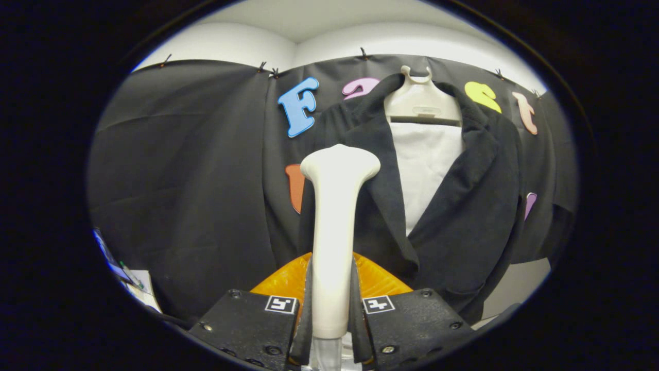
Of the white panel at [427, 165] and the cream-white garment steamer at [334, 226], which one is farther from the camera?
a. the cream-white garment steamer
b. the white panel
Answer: b. the white panel
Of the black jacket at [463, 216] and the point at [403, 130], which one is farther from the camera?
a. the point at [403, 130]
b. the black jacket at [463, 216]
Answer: a. the point at [403, 130]
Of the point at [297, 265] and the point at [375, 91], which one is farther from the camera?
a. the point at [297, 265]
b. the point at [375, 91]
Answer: b. the point at [375, 91]
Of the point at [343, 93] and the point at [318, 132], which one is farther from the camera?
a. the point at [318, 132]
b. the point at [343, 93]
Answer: b. the point at [343, 93]
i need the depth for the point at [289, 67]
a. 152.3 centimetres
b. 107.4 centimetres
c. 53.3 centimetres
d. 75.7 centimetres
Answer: d. 75.7 centimetres
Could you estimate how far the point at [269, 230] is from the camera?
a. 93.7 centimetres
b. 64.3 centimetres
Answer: a. 93.7 centimetres
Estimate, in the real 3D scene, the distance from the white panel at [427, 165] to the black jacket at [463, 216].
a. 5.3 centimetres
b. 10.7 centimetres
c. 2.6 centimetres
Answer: b. 10.7 centimetres
